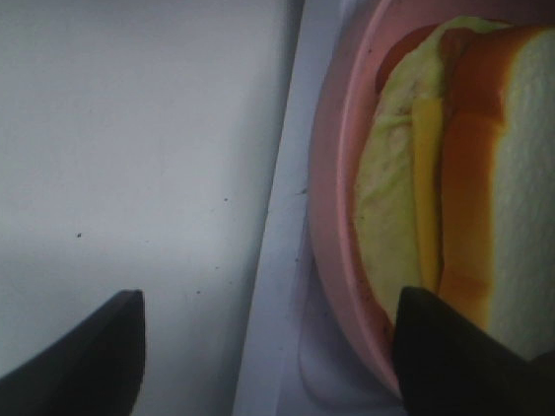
### closer to camera: the sandwich at (x=537, y=175) or point (x=461, y=397)? Answer in JSON.
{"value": "point (x=461, y=397)"}

### please estimate depth for point (x=110, y=150)
(in centimetres) Answer in JSON.
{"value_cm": 19.8}

### Estimate depth: point (x=409, y=261). (in centimetres) Answer in JSON.
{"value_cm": 18.0}

### Which of point (x=457, y=388) or point (x=323, y=109) is the shorter distance from the camera? Answer in JSON.
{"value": "point (x=457, y=388)"}

### How long would a straight line from the sandwich at (x=537, y=175) to point (x=64, y=365) be? (in centimetres) Answer in JSON.
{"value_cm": 15.8}

### From the camera, how far is point (x=64, y=365)? (in centimetres) Answer in JSON.
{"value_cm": 8.2}

### Q: distance between point (x=110, y=150) and point (x=30, y=123)? (in centimetres) Answer in JSON.
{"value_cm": 3.0}

### Measure how far point (x=323, y=109) and point (x=461, y=397) are from each other. (in centimetres) Answer in JSON.
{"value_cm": 10.9}

